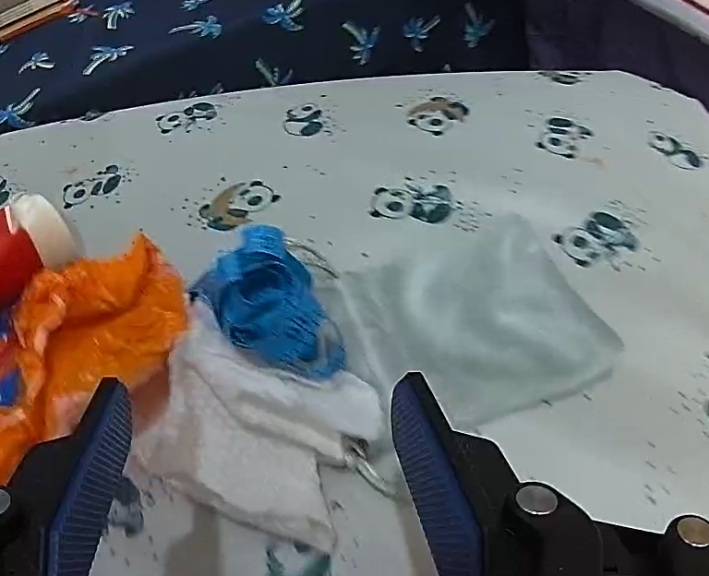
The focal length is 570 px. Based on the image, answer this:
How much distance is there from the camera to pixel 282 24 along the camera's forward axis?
0.49 m

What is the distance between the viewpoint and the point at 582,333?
0.639 feet

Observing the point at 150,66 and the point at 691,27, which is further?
the point at 150,66

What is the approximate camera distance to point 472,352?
195mm

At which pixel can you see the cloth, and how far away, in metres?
[249, 441], 0.169 metres

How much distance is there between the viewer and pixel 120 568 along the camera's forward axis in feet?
0.50

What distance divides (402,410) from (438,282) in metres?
0.10

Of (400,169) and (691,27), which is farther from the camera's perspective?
(691,27)

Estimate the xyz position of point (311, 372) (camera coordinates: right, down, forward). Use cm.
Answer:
(-1.3, 2.6, 17.6)

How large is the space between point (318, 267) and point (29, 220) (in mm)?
124

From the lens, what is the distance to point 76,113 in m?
0.43

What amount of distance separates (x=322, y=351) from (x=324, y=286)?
4.3 cm

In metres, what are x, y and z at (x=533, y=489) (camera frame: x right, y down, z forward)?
(0.029, 0.031, 0.083)

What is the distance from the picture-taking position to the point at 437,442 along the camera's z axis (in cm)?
9.8

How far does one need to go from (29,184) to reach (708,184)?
37.2 centimetres

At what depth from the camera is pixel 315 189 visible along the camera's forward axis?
25.9 cm

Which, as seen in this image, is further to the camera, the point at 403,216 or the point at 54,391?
the point at 403,216

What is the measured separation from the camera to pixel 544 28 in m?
0.63
